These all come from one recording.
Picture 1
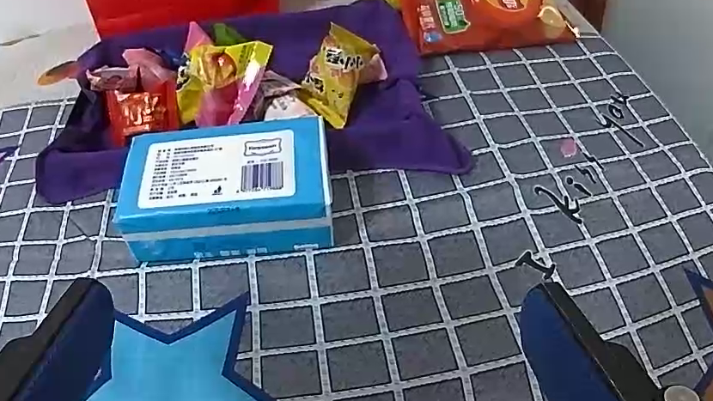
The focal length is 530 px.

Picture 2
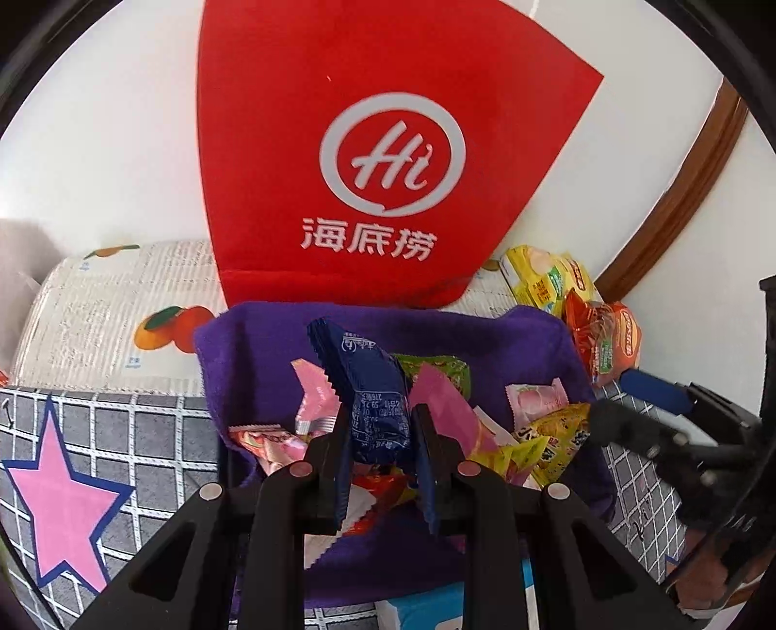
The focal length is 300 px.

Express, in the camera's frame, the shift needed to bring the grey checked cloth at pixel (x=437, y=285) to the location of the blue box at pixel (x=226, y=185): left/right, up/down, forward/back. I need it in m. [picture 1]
0.148 left, then 0.070 up, then 0.010 forward
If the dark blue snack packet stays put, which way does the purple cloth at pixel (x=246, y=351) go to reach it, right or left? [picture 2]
right
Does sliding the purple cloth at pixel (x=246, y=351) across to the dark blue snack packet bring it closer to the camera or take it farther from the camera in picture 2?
closer
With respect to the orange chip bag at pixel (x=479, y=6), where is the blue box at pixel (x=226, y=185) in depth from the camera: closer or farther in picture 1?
closer
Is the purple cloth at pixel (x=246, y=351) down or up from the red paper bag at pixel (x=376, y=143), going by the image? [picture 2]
down
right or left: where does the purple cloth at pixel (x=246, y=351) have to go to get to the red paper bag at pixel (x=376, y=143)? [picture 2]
right
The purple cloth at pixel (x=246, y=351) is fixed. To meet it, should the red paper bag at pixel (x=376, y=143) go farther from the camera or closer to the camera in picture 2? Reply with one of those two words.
farther
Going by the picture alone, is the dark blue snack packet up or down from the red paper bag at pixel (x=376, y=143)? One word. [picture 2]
down
